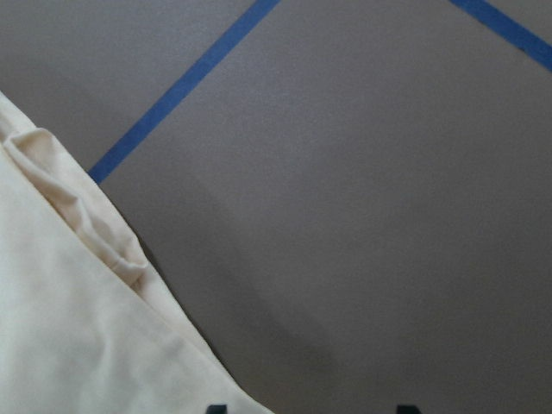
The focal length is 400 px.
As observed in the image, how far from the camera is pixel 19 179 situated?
170mm

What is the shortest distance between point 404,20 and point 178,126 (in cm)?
12.3

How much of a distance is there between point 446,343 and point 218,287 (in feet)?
0.330

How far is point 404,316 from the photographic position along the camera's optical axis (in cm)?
16.8

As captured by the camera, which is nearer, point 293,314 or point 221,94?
point 293,314

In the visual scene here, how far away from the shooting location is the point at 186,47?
8.37 inches

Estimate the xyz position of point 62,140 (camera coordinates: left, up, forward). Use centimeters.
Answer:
(11.6, 3.5, 21.5)

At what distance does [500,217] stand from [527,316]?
41 millimetres

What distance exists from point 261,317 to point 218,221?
4.9 centimetres

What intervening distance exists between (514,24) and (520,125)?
0.162 feet

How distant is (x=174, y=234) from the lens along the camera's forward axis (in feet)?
0.636

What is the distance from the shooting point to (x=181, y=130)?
0.668 feet

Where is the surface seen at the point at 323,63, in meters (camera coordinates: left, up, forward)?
(-0.023, 0.070, 0.197)

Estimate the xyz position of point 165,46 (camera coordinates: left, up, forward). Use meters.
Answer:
(0.060, 0.086, 0.215)

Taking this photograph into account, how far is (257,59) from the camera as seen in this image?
20.3cm

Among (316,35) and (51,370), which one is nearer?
(51,370)

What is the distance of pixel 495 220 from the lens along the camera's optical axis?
169 millimetres

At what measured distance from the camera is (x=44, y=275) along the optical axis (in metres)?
0.163

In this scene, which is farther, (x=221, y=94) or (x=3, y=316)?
(x=221, y=94)

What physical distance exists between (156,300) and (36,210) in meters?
0.063

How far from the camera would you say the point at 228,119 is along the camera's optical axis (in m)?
0.200
